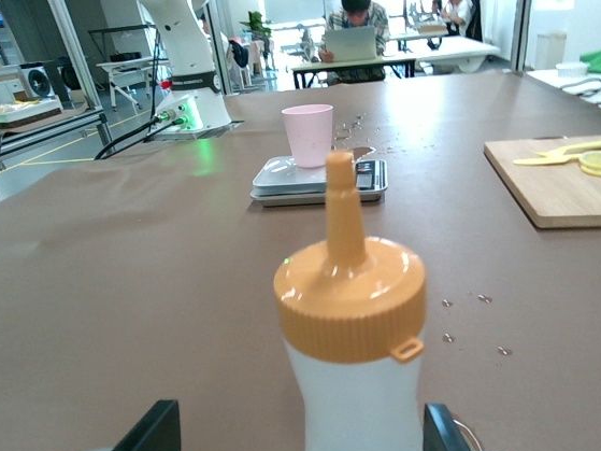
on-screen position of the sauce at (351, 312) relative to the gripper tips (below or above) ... above
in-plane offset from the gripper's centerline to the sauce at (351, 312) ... 0.02m to the right, 0.05m up
